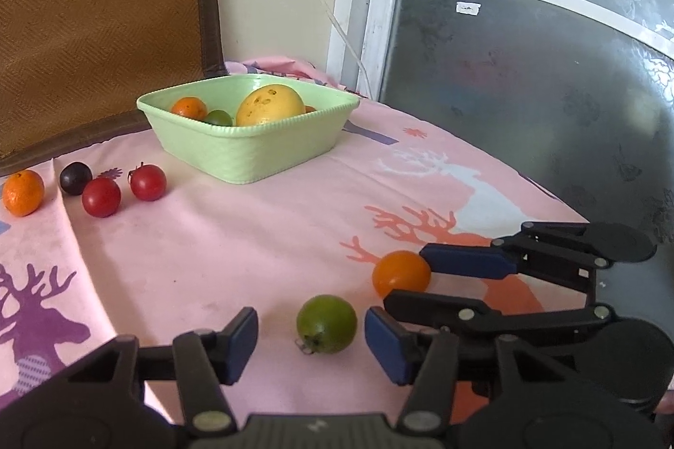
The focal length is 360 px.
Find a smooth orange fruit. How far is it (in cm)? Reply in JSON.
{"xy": [400, 272], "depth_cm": 18.6}
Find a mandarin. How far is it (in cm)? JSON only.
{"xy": [23, 192], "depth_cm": 20.7}
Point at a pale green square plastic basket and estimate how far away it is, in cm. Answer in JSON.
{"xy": [231, 152], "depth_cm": 25.2}
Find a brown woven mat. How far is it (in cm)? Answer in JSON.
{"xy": [78, 33], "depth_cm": 32.5}
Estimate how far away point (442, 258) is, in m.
0.196
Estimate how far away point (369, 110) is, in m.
0.482
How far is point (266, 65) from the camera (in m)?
0.548
